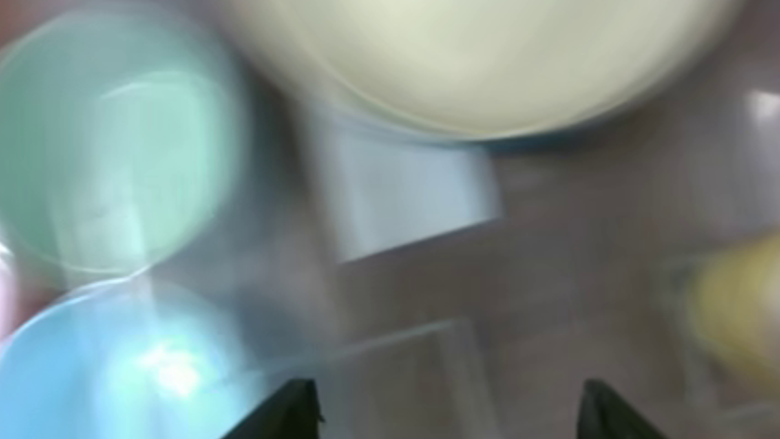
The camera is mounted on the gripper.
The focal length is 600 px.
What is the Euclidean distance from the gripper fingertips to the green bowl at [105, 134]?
27.7 centimetres

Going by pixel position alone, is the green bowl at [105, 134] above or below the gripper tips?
above

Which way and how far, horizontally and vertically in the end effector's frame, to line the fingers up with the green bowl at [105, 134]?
left: 17.6 centimetres, then down: 3.1 centimetres

